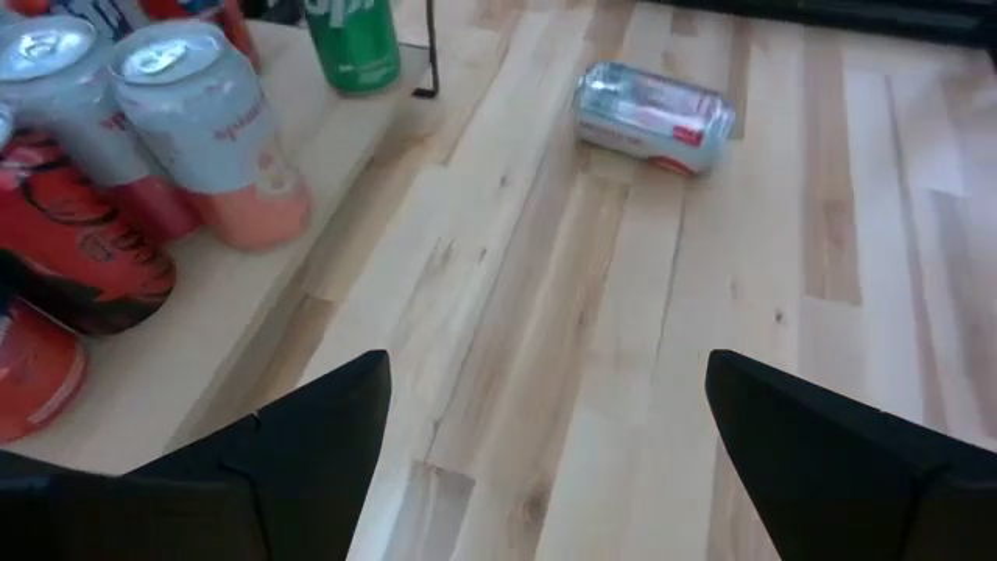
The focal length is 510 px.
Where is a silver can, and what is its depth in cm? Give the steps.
Location: (648, 116)
Opposite edges: (575, 91), (724, 141)
Size in the image = √((724 - 575)² + (141 - 91)²) = 157 px
Physical size ≈ 12.3 cm
Distance from the camera = focal length × physical size / size in the image = 510 × 12.3 / 157 = 40.0 cm
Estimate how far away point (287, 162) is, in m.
0.305
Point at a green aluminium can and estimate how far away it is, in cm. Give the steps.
Location: (351, 25)
Opposite edges: (316, 50), (394, 36)
Size in the image = √((394 - 316)² + (50 - 36)²) = 79 px
Physical size ≈ 6.1 cm
Distance from the camera = focal length × physical size / size in the image = 510 × 6.1 / 79 = 39.4 cm
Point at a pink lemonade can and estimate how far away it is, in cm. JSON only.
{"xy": [189, 92], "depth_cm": 23.2}
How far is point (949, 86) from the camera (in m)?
0.490
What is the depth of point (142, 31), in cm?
25.2
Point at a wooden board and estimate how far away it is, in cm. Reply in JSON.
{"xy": [164, 365], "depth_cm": 28.1}
